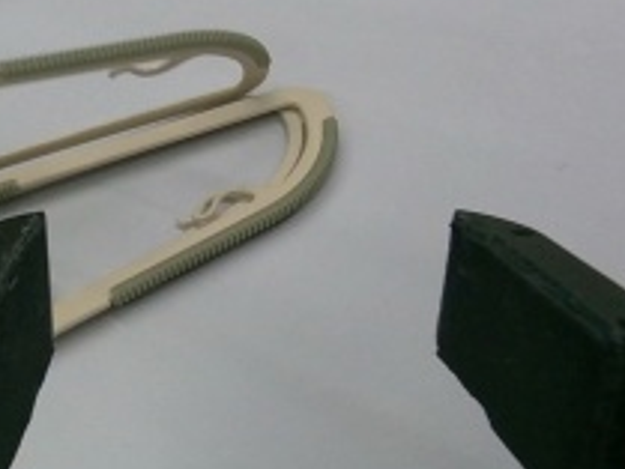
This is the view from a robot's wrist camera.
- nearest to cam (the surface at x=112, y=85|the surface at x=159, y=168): the surface at x=159, y=168
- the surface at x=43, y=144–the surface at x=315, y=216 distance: 0.133 meters
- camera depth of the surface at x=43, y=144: 0.282 meters
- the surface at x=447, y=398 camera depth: 0.196 meters
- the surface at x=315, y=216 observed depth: 0.247 meters
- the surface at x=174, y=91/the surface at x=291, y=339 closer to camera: the surface at x=291, y=339
